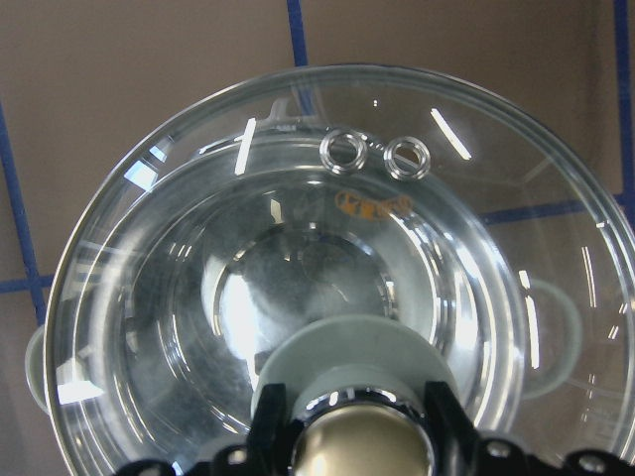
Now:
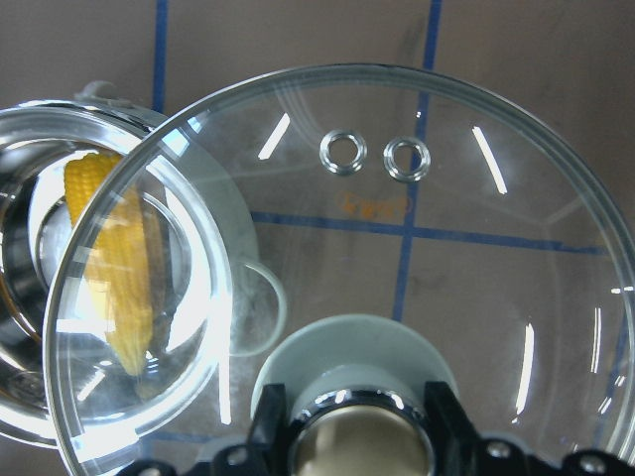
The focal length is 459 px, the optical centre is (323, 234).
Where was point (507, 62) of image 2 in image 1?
out of view
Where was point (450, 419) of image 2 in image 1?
on the gripper
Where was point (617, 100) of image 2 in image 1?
out of view
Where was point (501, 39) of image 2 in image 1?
out of view
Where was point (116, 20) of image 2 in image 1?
[258, 33]
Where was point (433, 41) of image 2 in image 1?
out of view
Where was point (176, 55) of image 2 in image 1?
[334, 55]
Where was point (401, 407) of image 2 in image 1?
moved
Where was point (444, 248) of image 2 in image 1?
out of view
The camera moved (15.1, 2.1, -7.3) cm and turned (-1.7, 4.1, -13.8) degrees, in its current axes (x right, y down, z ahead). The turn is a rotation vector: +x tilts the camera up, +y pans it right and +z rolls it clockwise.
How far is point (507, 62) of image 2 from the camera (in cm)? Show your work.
Match in image 1: out of view, so can't triangulate
Depth ≈ 42.4 cm
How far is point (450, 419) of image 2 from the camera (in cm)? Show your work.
Match in image 1: it moves with the camera, so can't triangulate
Depth ≈ 12.9 cm
